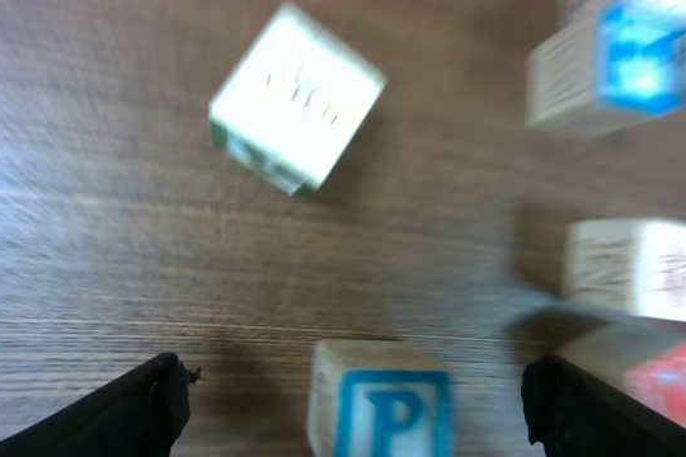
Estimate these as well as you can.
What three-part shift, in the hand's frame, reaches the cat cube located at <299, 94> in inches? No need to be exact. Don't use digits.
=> left one inch; up two inches; forward one inch
